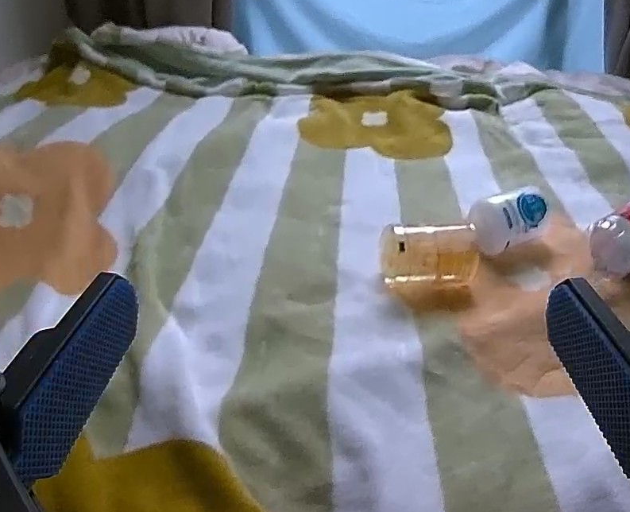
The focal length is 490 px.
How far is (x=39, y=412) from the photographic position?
0.076 meters

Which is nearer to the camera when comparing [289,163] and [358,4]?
[289,163]

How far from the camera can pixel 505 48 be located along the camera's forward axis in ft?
3.824

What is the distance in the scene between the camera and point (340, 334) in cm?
40.3

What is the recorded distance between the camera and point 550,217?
1.864ft

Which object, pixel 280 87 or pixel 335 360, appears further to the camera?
pixel 280 87

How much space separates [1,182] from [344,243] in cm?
43.7

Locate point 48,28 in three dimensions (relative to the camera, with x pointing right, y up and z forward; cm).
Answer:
(-68.8, 53.0, 100.1)

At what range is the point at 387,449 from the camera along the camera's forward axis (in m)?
0.307

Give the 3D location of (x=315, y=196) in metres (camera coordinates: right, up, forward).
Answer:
(0.001, 0.073, 0.604)

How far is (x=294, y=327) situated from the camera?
410mm

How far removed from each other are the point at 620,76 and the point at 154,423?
4.461ft

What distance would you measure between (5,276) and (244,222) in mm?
272

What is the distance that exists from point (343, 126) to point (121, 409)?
0.584 metres

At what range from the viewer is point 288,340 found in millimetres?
395

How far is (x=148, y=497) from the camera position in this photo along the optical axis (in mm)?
264

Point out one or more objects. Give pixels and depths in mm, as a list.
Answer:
- orange cup (427, 257): 443 mm
